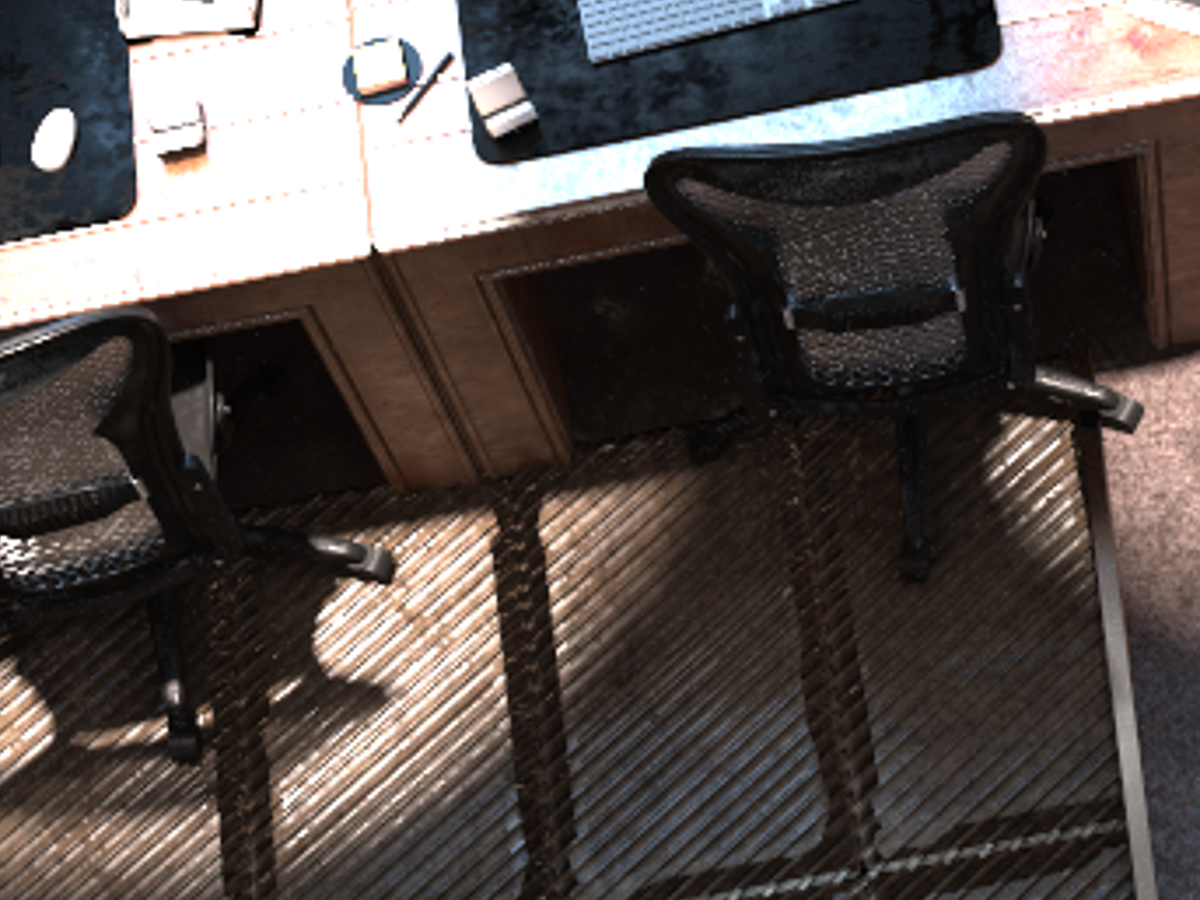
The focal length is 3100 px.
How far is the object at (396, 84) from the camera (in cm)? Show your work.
Edges: (342, 66), (452, 64)
True size ≈ 17.4 cm
Size in the image = sqrt((452 - 342)^2 + (66 - 64)^2) = 110 px
Distance from the camera = focal length * true size / size in the image = 3100 * 17.4 / 110 = 490.4 cm
